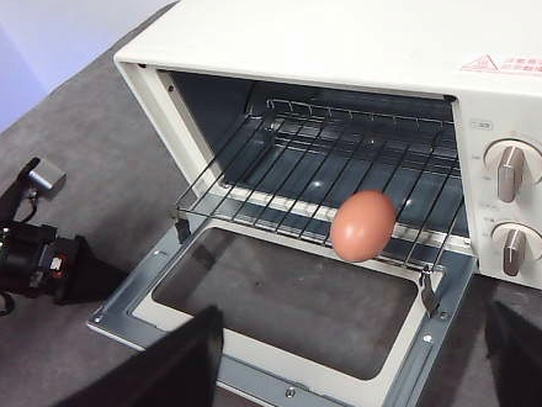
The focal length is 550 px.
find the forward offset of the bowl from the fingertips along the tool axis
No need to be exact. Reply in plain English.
The camera can't see the bowl from here.

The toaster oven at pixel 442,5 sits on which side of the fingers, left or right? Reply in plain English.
Right.

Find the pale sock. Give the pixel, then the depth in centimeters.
I can't answer that: there isn't a pale sock in the photo.

